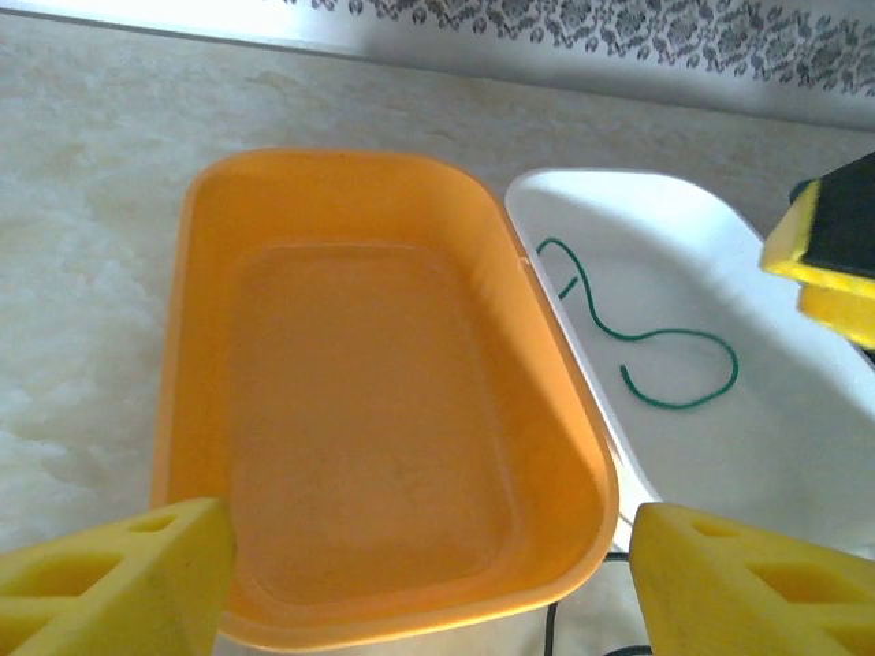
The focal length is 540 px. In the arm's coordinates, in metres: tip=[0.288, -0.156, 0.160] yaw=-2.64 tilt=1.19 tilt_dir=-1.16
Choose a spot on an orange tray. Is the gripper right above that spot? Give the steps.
Orange tray: at (185, 342)
Spot straight below the gripper: (367, 635)
Offset right in the picture ≈ -0.078 m
Offset up in the picture ≈ 0.099 m
Picture right, in the arm's axes = (cos(yaw), sin(yaw)) = (cos(-2.64), sin(-2.64)) = (-0.877, -0.481)
Picture up, in the arm's axes = (-sin(yaw), cos(yaw)) = (0.481, -0.877)
Move = offset right · picture right + offset up · picture up = -0.078 · (-0.877, -0.481) + 0.099 · (0.481, -0.877) = (0.116, -0.049) m
Goal = tip + move = (0.288, -0.156) + (0.116, -0.049) = (0.404, -0.205) m
Distance to move = √(0.116² + (-0.049)²) = 0.126 m
Lined up (within 0.02 m)? 0.126 ≥ 0.02, so no
